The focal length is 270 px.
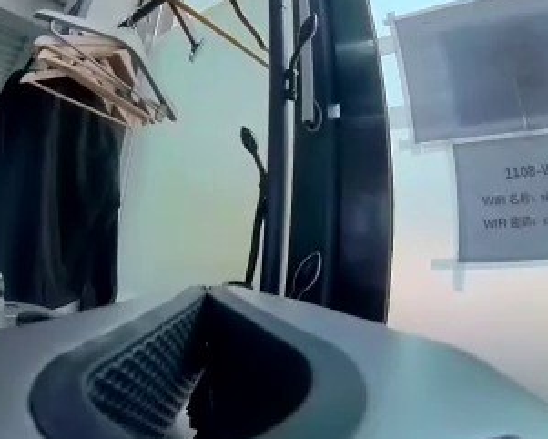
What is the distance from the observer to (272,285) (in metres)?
0.295

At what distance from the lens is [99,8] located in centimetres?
80.5

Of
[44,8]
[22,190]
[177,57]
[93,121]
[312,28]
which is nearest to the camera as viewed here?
[312,28]

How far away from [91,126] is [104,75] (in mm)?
303

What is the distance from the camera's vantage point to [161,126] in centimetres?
92.5

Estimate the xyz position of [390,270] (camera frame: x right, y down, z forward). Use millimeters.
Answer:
(211, 97, 515)

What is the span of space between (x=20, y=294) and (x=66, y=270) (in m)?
0.183

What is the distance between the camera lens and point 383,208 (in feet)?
1.702

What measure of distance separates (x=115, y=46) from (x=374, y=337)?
66.0cm

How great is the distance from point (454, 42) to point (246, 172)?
55.8cm

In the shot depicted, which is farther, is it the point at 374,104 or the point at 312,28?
the point at 374,104

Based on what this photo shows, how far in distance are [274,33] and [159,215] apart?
72.9cm

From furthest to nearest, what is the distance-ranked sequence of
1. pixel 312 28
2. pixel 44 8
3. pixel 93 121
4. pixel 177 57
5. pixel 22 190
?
1. pixel 44 8
2. pixel 177 57
3. pixel 93 121
4. pixel 22 190
5. pixel 312 28

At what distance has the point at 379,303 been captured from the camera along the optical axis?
0.514 m

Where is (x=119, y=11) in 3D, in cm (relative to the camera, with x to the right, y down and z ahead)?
(-70.1, -94.7, 89.5)

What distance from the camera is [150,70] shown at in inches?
21.40

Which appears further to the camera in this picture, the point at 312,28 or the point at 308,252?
the point at 308,252

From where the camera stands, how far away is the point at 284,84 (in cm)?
29.4

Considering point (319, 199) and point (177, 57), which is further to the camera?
point (177, 57)

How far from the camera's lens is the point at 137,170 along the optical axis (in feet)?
3.196

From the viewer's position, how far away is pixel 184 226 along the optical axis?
80.7 centimetres

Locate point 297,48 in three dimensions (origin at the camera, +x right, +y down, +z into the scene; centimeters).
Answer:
(3.6, -19.8, 28.6)

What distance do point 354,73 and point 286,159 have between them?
386 mm
